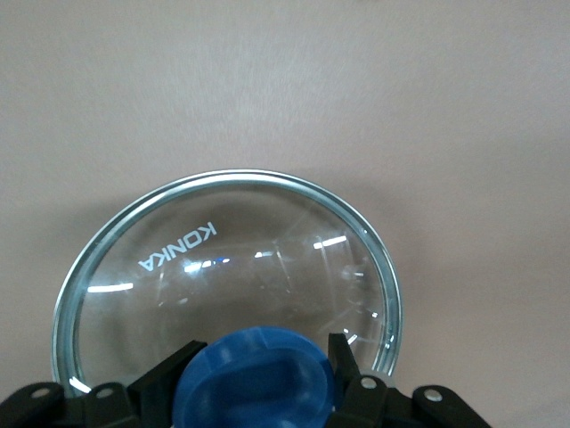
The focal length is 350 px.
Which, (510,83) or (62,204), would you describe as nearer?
(62,204)

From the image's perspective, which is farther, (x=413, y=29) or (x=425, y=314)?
(x=425, y=314)

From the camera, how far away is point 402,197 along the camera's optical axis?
0.692 ft

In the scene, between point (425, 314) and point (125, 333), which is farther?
point (425, 314)

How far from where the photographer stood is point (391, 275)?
0.625 feet

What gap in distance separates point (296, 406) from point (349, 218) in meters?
0.093

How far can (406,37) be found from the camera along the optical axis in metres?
0.194

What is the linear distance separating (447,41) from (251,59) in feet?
0.374

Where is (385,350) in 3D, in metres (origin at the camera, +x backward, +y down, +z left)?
(-0.199, 0.077, -0.056)

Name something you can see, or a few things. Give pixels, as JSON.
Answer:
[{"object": "clear glass lid", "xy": [226, 277]}]

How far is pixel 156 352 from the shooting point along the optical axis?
0.191 m

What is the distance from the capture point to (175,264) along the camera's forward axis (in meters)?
0.184

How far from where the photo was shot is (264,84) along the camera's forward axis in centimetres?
18.8

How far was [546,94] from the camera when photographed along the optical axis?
8.36 inches

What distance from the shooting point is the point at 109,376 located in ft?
0.620

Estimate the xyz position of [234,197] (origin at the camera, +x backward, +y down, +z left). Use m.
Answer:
(-0.183, -0.011, 0.028)

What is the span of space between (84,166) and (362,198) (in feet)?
0.512

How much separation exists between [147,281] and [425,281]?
6.65 inches
